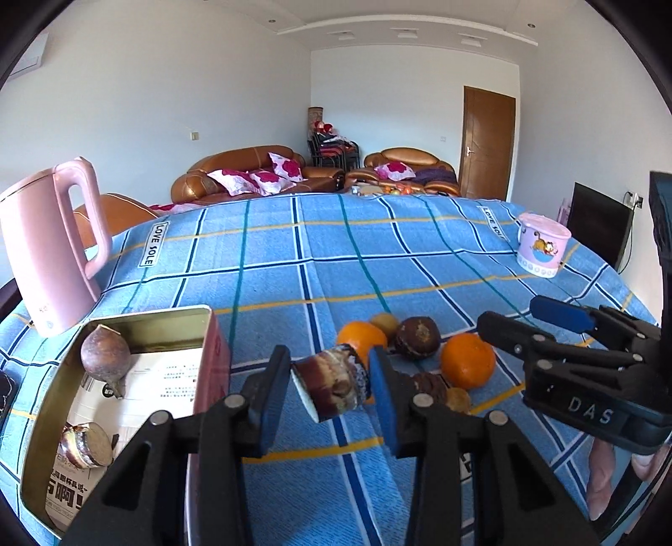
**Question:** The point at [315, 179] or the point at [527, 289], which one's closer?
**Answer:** the point at [527, 289]

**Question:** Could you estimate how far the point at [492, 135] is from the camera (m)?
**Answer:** 2.88 meters

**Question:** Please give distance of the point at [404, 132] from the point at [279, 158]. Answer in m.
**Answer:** 2.10 meters

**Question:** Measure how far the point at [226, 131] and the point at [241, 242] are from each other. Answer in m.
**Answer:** 2.90 meters

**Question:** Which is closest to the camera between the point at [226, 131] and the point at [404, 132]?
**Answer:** the point at [226, 131]

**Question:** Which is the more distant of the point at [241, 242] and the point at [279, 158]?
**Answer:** the point at [279, 158]

